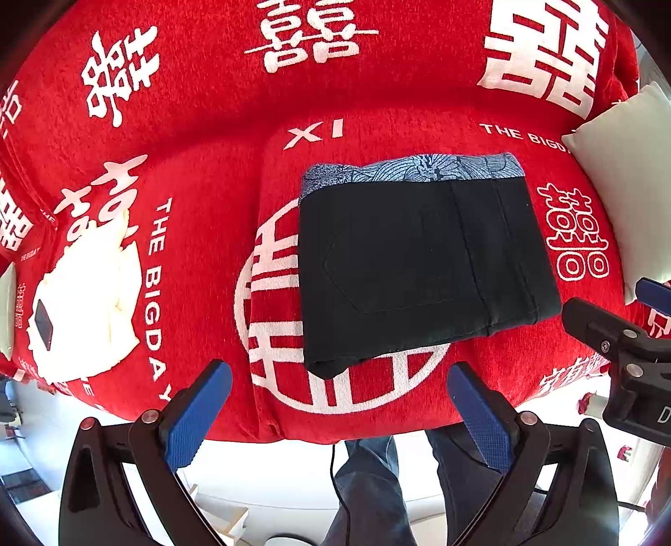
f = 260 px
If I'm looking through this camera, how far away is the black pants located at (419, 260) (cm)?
22.2cm.
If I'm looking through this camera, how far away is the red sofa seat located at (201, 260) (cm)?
32.8cm.
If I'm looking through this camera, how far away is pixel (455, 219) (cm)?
22.8cm.
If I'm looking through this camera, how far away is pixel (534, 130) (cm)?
33.4cm.
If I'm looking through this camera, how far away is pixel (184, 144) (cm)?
36.5cm.
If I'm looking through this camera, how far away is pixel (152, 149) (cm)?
34.8cm.
